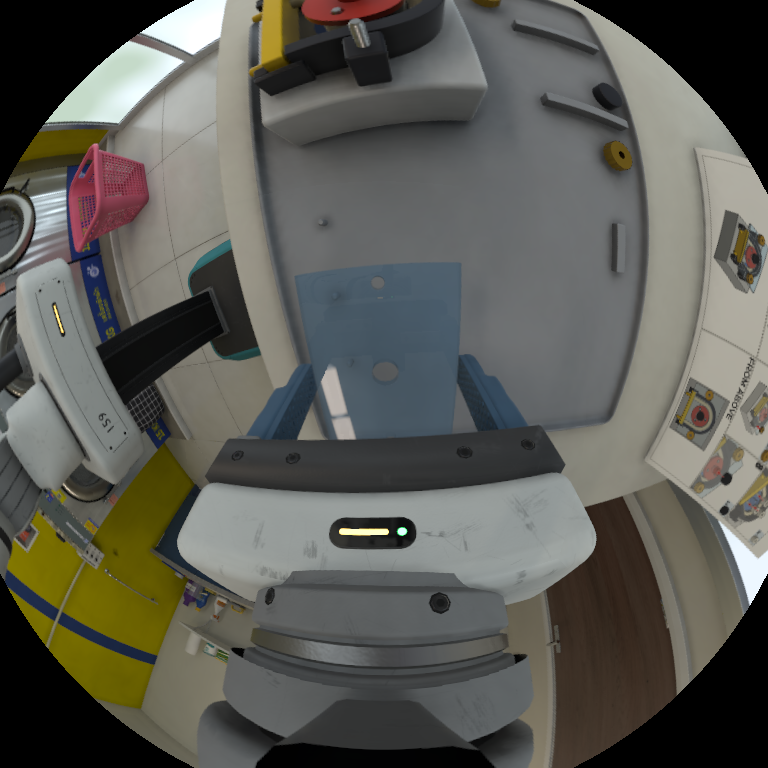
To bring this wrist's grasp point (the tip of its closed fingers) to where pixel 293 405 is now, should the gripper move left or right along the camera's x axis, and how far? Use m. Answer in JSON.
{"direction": "left", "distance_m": 0.047}

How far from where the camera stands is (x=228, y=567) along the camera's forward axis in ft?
0.14

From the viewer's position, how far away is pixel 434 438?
7.6 centimetres

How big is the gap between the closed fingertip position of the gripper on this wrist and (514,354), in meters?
0.11

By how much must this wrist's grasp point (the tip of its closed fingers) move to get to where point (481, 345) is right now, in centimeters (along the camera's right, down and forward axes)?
(7.4, -2.2, 2.4)

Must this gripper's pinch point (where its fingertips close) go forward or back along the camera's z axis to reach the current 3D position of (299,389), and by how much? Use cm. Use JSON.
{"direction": "back", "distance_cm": 2.8}

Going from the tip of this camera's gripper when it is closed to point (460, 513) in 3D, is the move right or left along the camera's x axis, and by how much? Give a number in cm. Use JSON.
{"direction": "right", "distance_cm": 1.6}

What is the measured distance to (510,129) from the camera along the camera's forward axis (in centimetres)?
9.9

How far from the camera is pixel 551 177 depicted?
0.11m

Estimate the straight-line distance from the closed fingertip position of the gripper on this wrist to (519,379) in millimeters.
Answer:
119

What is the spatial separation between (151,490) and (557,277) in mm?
2764

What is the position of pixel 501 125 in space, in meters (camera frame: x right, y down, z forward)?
(0.080, -0.176, 0.098)

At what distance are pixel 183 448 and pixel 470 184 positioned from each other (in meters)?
2.49

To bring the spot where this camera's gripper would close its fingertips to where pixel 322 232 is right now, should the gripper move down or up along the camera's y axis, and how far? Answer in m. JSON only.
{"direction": "up", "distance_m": 0.099}

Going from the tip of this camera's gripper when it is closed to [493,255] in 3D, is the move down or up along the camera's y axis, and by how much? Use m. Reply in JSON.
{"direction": "up", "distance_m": 0.081}

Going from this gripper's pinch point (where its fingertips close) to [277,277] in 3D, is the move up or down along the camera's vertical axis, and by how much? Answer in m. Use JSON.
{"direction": "up", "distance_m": 0.072}

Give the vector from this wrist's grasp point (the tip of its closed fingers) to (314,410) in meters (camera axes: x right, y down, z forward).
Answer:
(-0.065, 0.032, 0.066)

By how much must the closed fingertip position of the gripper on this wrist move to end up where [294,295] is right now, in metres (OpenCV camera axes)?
(-0.070, -0.061, 0.020)

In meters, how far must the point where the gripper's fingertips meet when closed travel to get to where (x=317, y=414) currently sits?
0.10

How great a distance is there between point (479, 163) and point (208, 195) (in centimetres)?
125.2
